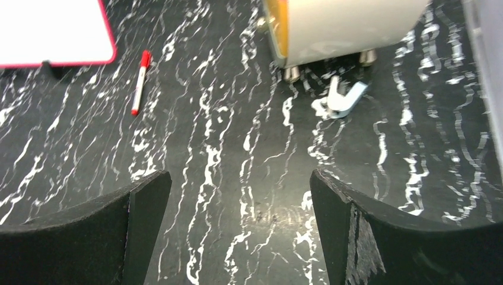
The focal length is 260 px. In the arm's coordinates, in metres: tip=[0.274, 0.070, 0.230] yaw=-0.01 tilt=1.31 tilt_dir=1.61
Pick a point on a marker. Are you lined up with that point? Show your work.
Marker: pixel (145, 56)
Spot straight below the gripper: (272, 226)
Offset right in the image ≈ -0.231 m
Offset up in the image ≈ 0.321 m
Image right, in the arm's axes = (cos(yaw), sin(yaw)) = (cos(-0.01), sin(-0.01)) = (1.000, -0.010)
Image up, in the arm's axes = (-sin(yaw), cos(yaw)) = (0.010, 1.000)
Move = offset right · image right + offset up · image up = -0.231 · (1.000, -0.010) + 0.321 · (0.010, 1.000) = (-0.228, 0.323) m
New position = tip + move = (0.274, 0.070) + (-0.228, 0.323) = (0.046, 0.393) m
Length of the move = √((-0.228)² + 0.323²) = 0.395 m
Lined up (within 0.02 m)? 0.395 ≥ 0.02, so no
